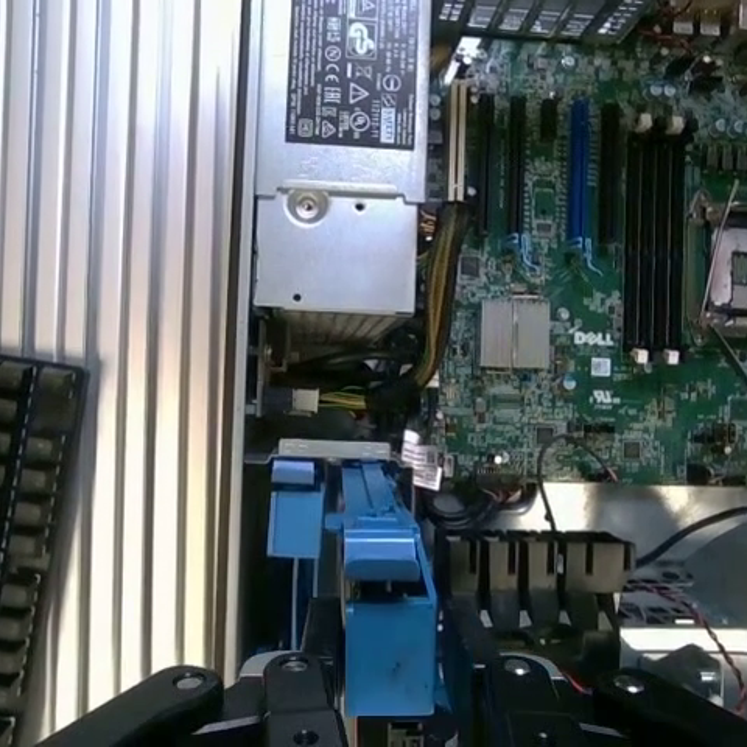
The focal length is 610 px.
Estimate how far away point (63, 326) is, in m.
0.391
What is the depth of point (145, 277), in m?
0.396
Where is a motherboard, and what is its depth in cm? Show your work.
Position in the image: (648, 312)
Edges: (636, 39), (636, 483)
Apparent size = 483 - 39 = 444 px
True size ~ 28.6 cm
Depth = focal length * true size / apparent size = 610 * 28.6 / 444 = 39.3 cm
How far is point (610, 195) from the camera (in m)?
0.386
